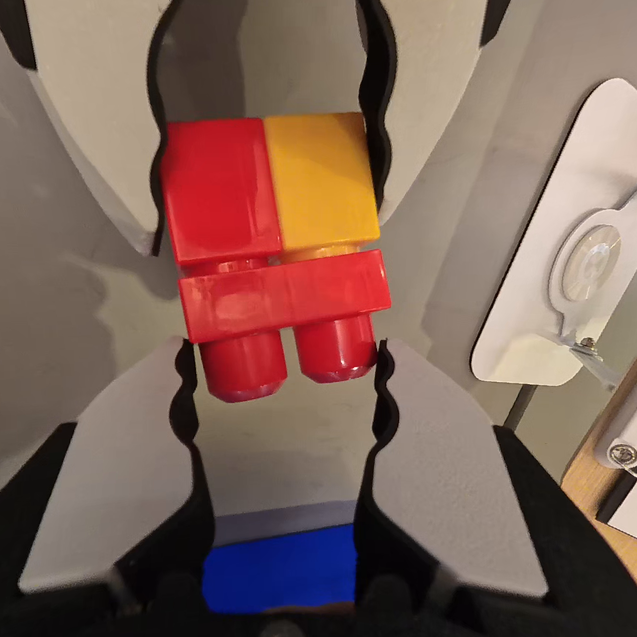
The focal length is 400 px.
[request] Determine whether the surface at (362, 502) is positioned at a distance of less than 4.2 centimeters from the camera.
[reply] No
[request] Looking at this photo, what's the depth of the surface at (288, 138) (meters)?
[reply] Approx. 0.123 meters
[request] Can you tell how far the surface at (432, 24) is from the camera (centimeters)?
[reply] Approx. 10.2 centimeters
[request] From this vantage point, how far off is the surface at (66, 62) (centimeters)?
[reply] Approx. 8.3 centimeters
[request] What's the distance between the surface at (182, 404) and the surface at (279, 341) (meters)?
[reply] Approx. 0.041 meters
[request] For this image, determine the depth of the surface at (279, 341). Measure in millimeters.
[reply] Approx. 127 millimeters
